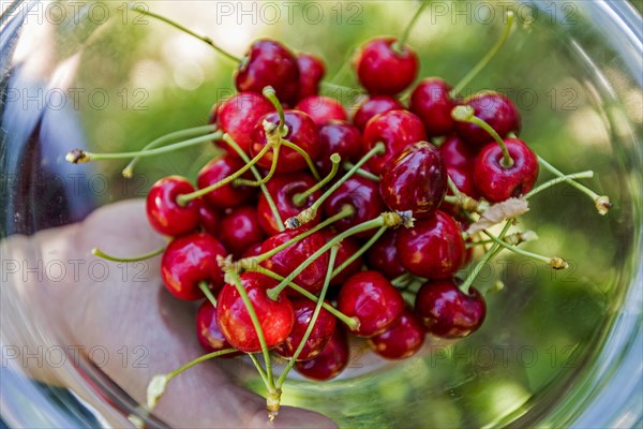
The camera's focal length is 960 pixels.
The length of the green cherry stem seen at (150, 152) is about 0.04 meters.
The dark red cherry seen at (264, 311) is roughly 0.02 meters across.
